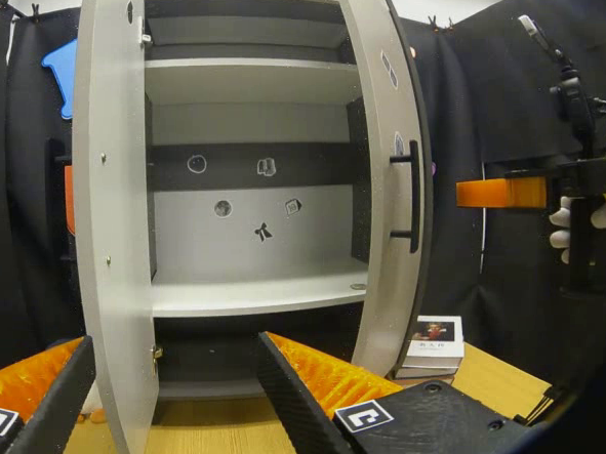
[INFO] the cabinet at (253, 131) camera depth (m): 0.741
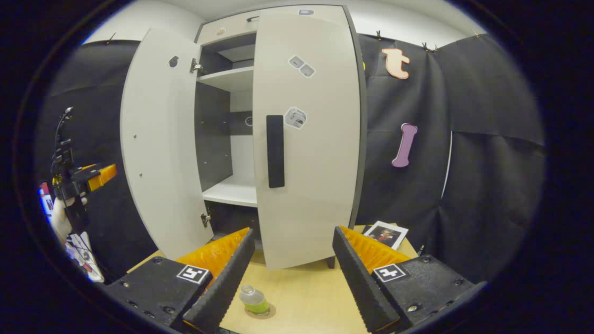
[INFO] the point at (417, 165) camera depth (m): 0.889
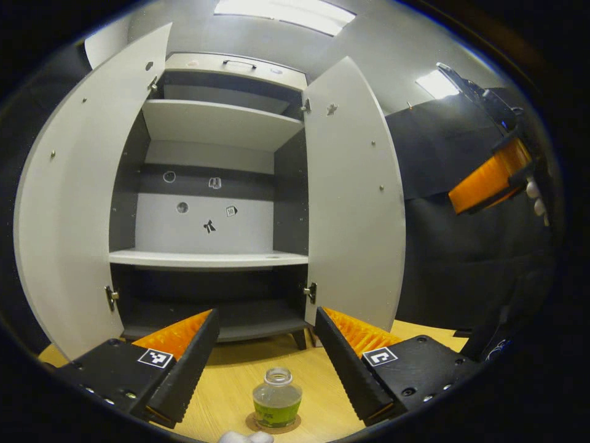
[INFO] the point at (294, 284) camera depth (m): 0.540
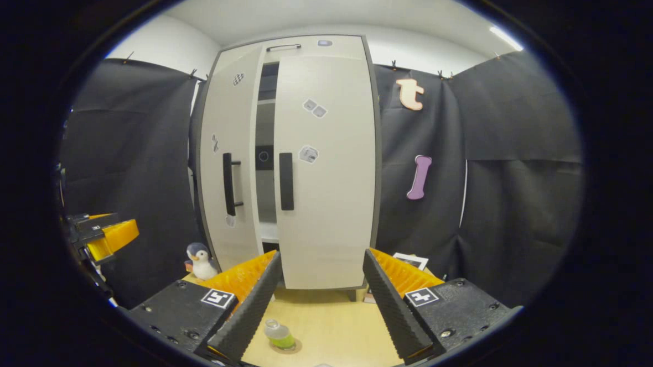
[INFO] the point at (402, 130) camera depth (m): 0.962
